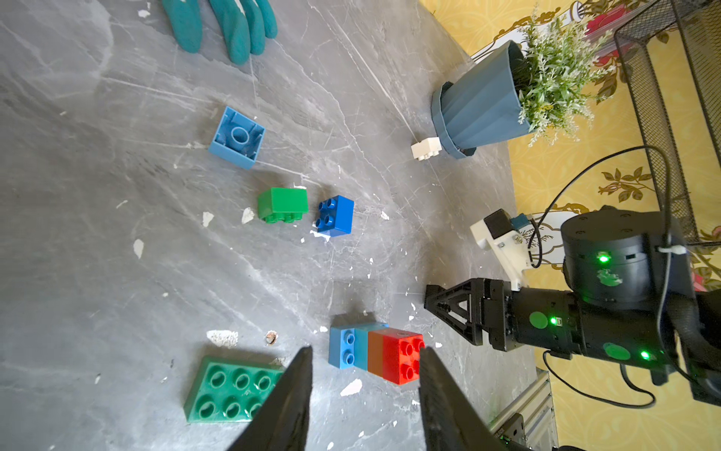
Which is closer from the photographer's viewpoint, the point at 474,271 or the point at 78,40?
the point at 78,40

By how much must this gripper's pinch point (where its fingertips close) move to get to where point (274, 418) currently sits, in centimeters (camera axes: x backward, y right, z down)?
(3.3, -2.2, -0.4)

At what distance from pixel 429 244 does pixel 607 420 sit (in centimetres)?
60.1

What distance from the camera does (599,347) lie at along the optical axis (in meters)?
0.199

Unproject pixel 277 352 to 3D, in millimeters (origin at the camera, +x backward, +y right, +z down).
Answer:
(-212, -71, 106)

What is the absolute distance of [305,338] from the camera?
0.230m

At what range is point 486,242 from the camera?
0.949ft

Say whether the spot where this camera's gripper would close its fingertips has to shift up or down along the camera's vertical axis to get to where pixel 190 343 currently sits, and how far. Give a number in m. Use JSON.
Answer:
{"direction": "down", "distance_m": 0.031}

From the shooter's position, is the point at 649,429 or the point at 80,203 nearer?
the point at 80,203

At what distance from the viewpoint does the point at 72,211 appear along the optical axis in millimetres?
148

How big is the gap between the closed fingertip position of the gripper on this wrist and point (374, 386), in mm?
214

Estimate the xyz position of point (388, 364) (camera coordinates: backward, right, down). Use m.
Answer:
(-0.207, 0.022, 0.112)

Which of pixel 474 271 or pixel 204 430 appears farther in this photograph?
pixel 474 271

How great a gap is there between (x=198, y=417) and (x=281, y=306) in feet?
0.273

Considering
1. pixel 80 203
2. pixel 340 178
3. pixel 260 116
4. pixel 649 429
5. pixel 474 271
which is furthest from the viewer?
pixel 649 429

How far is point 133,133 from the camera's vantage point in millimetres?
171

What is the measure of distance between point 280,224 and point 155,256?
9.1 cm

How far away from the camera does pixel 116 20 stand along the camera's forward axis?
0.572 ft

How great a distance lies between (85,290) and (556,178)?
2.809ft

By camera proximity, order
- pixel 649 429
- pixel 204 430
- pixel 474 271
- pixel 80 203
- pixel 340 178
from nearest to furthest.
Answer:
pixel 80 203 < pixel 204 430 < pixel 340 178 < pixel 474 271 < pixel 649 429

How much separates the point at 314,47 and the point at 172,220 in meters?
0.231

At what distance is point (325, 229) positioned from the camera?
240mm

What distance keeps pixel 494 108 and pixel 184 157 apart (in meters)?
0.395

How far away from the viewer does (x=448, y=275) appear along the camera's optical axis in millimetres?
402

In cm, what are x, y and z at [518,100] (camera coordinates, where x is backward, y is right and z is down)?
(-35.2, 21.9, -15.5)

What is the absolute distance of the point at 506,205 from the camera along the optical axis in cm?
61.3

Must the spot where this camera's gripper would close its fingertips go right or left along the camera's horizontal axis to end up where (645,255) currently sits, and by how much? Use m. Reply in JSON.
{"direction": "right", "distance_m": 0.189}
